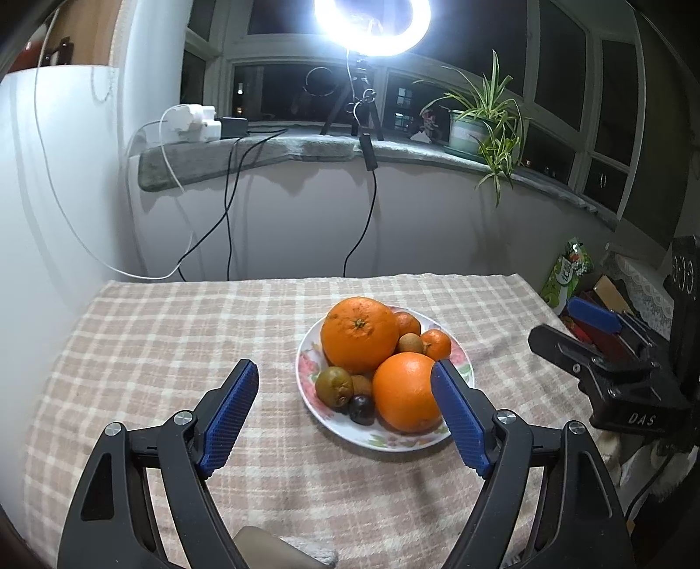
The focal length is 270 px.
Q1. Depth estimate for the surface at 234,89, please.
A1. 881 millimeters

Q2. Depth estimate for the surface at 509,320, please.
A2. 377 millimeters

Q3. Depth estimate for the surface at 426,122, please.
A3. 1014 millimeters

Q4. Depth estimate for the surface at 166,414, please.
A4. 202 millimeters

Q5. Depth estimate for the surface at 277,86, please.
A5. 919 millimeters

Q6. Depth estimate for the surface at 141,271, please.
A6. 492 millimeters

